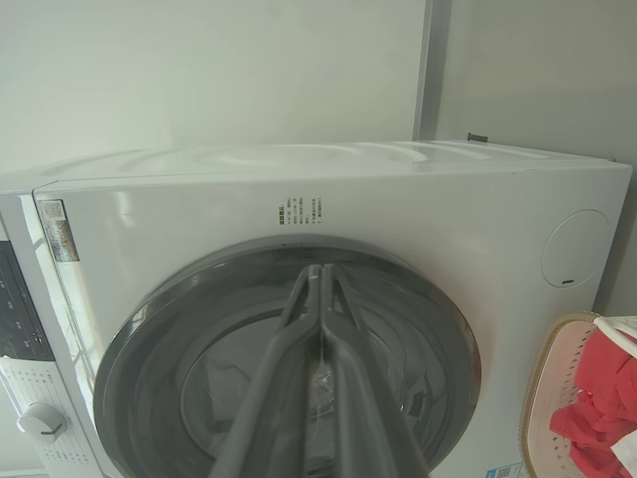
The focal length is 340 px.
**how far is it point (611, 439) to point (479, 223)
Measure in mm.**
about 300 mm

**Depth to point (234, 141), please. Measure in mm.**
about 942 mm

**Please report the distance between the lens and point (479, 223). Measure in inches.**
about 16.0 in

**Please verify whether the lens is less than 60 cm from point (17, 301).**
yes

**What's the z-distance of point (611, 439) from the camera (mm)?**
about 350 mm

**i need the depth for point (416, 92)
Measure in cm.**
about 94.9 cm

